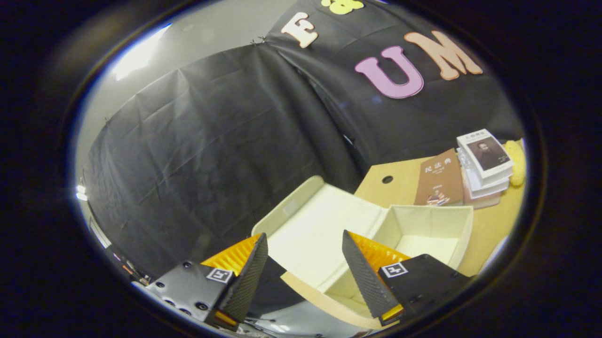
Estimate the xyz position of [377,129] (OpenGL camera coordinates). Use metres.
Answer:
(0.436, 0.313, -0.811)

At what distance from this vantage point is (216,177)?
0.603 meters

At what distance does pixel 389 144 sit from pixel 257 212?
0.853 meters

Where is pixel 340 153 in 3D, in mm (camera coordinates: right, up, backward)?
(208, 144, -882)

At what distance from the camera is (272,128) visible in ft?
2.434

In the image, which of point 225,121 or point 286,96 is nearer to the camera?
point 225,121

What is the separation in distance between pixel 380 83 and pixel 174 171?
1123 mm

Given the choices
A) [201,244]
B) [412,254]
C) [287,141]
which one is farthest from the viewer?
[287,141]

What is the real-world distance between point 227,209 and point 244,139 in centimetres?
38.0

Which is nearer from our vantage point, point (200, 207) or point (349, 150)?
point (200, 207)

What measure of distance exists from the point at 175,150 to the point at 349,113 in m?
0.992

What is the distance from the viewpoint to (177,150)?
20.53 inches

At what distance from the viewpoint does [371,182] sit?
2.262ft

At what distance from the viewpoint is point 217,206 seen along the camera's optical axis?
0.589 metres

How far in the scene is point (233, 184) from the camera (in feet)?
2.078

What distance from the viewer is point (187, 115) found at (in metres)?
0.545

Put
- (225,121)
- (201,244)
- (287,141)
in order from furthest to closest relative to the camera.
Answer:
(287,141) → (225,121) → (201,244)

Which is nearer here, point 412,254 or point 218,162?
point 412,254

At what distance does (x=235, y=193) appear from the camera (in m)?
0.635

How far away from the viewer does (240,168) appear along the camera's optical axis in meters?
0.657

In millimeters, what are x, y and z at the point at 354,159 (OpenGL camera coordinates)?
(322, 117, -963)

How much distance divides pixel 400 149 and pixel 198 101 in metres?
1.178

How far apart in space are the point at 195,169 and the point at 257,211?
0.365 metres
